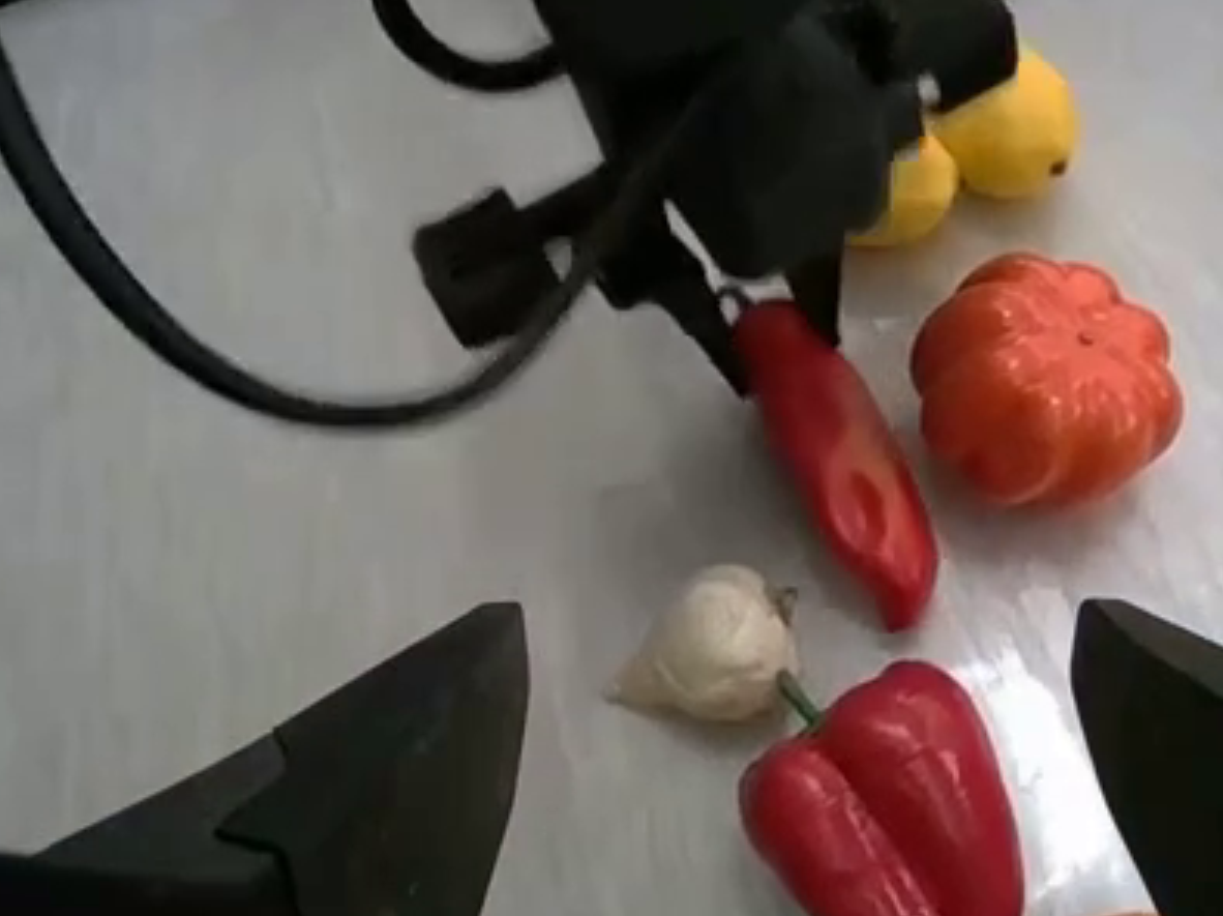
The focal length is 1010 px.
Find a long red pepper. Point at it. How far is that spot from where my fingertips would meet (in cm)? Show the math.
Where the fingertips would meet: at (804, 649), depth ≈ 10.9 cm
Long red pepper: at (839, 473), depth ≈ 31.8 cm
Ahead = object depth - fingertip depth = 31.8 - 10.9 = 20.9 cm
Right of the fingertips ≈ 3.1 cm
Down from the fingertips ≈ -2.0 cm
Straight-line distance = √(ahead² + right² + down²) = √(20.9² + 3.1² + (-2.0)²) = 21.2 cm
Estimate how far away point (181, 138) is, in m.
0.525
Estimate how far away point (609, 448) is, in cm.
38.3
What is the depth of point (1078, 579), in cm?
32.9
